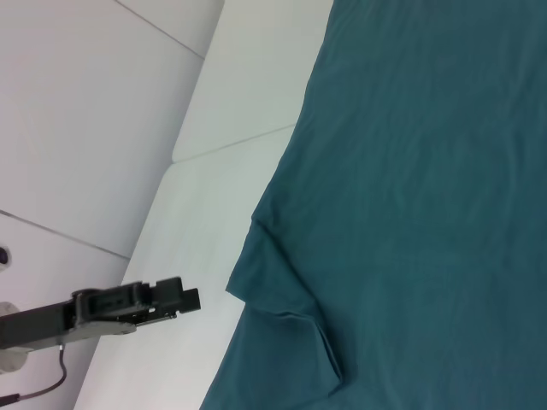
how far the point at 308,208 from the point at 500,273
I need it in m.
About 0.209m.
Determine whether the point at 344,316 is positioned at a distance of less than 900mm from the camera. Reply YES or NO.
YES.
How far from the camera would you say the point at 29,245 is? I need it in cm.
75.5cm from the camera.
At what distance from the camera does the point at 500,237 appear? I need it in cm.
Roughly 32.9cm from the viewpoint.
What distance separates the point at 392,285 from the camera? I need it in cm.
Estimated at 38.0cm.
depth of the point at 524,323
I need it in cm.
It's 29.6cm away.
